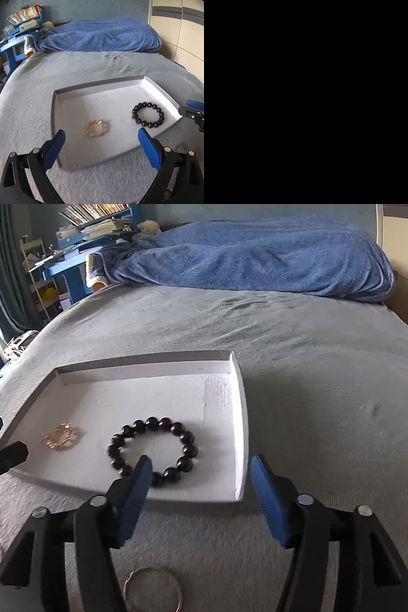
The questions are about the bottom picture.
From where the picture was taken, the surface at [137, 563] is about 12.5 centimeters away.
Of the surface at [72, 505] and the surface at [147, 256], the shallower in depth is the surface at [72, 505].
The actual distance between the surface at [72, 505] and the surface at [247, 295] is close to 67.6 centimeters.
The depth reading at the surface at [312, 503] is 6.9 centimeters.
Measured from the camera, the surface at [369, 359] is 30.1 centimeters away.
